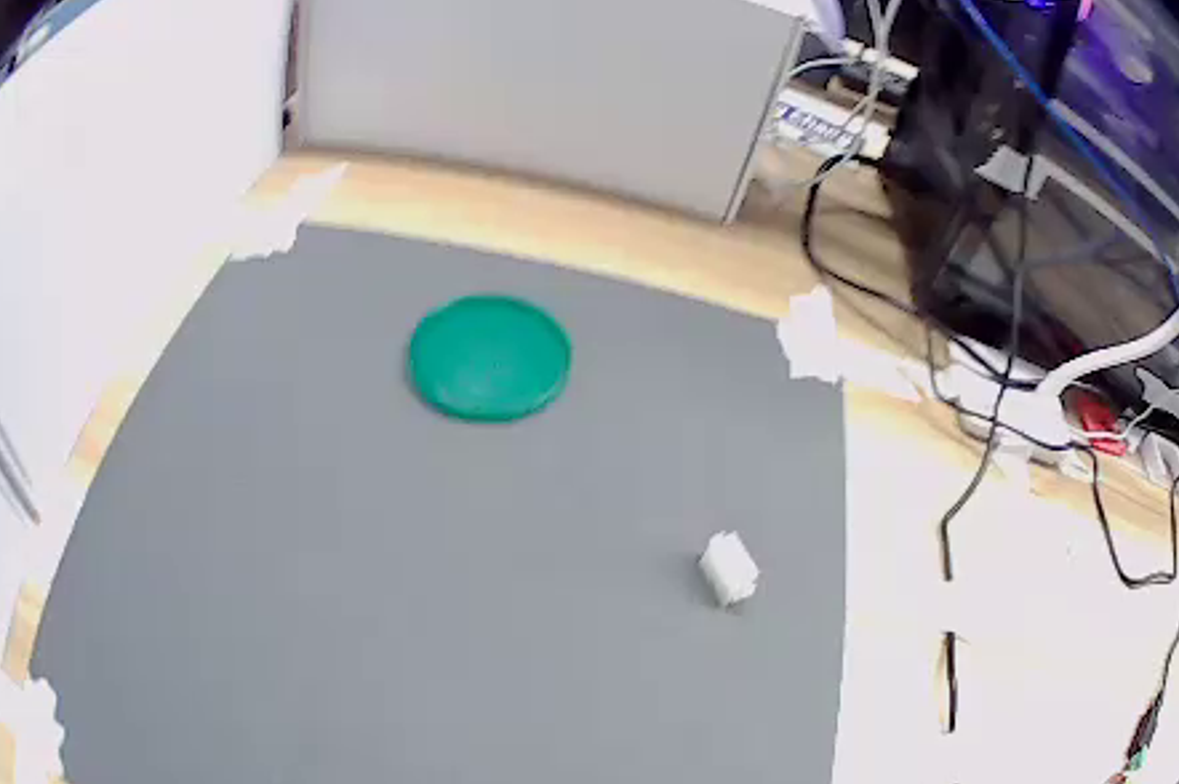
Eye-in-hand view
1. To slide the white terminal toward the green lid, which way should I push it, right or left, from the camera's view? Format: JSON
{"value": "left"}
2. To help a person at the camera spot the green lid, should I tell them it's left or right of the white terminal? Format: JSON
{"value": "left"}
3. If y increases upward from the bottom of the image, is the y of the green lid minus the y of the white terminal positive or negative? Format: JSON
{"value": "positive"}
